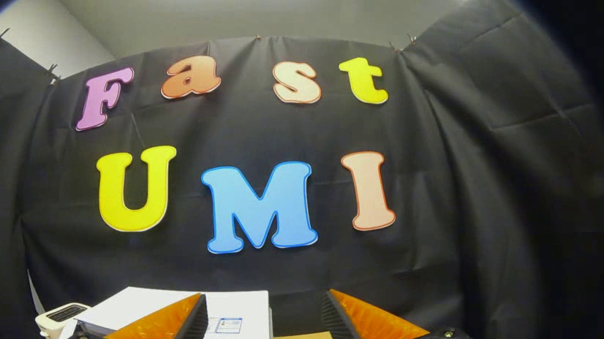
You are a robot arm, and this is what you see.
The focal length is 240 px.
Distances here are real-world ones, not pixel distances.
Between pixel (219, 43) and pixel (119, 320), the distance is 111.4 cm.
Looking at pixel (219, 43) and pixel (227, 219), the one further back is pixel (219, 43).
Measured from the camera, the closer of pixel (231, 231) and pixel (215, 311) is pixel (215, 311).
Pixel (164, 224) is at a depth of 60.3 cm.
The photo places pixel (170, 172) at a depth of 64.1 cm.
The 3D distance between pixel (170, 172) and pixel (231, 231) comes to 28.5 cm.
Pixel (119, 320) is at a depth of 25.2 cm.
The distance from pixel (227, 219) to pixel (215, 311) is 33.1 cm.
